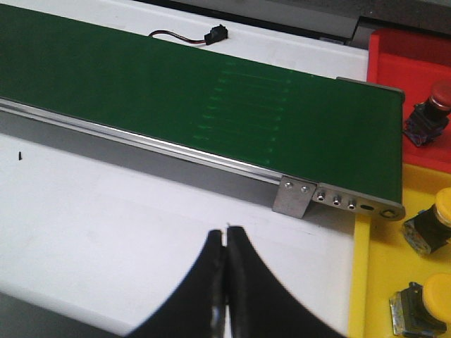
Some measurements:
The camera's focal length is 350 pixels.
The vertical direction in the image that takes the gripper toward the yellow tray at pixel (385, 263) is down.
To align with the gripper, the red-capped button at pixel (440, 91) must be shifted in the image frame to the left.
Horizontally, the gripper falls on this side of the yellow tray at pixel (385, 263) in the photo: left
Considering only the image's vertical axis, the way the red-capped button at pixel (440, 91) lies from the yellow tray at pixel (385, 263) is up.
